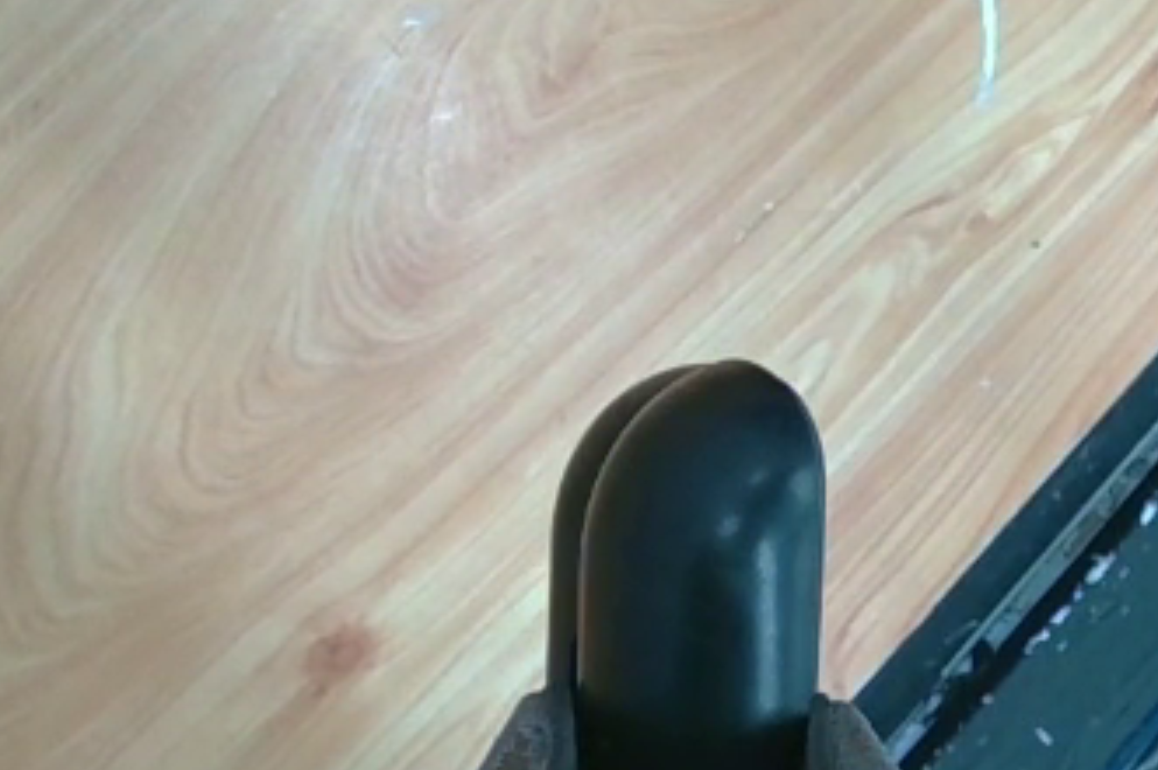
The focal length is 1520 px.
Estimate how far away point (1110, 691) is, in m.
0.45
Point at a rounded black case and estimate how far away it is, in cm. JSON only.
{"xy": [701, 614], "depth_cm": 13.2}
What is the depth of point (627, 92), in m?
0.31
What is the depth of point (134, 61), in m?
0.26
